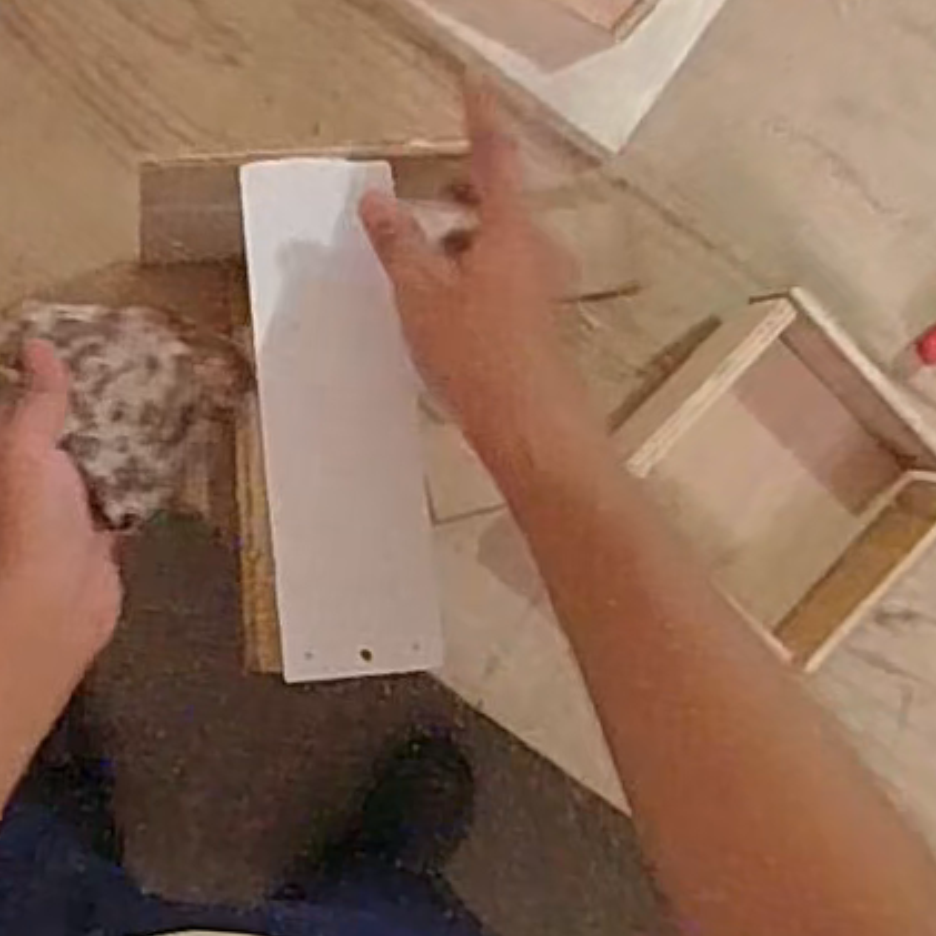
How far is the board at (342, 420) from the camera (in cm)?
55.4
